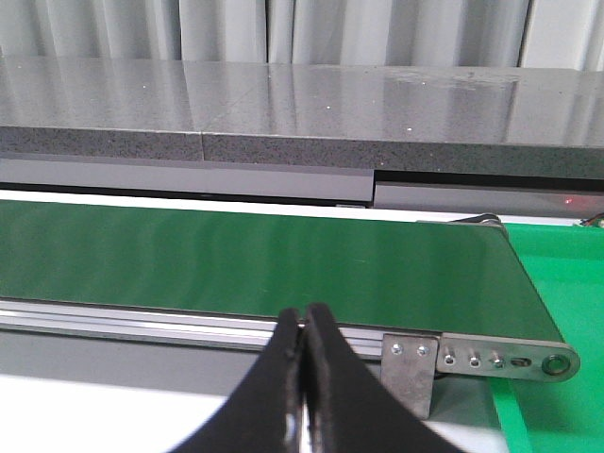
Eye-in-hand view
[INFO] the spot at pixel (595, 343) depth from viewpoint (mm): 387
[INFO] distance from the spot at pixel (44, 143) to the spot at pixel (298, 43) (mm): 654
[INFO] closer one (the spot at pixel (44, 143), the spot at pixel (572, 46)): spot at pixel (44, 143)
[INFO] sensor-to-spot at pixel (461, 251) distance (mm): 382
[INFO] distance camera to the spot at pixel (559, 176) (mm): 563
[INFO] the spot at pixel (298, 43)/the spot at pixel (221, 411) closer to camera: spot at pixel (221, 411)
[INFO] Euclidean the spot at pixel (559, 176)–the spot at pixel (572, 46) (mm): 631
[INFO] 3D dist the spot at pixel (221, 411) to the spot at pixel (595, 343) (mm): 414
